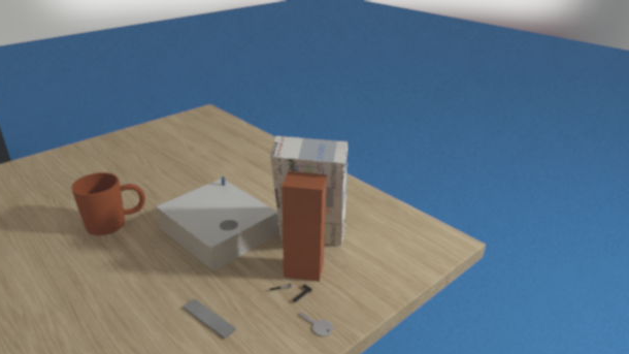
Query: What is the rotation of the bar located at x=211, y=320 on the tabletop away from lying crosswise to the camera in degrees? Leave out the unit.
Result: 39
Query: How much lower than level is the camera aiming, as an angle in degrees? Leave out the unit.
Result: 30
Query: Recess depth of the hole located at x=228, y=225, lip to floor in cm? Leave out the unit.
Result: 1.6
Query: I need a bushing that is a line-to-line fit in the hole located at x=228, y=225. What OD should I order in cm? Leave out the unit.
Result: 3.0
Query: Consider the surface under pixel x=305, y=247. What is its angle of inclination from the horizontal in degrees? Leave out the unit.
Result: 90
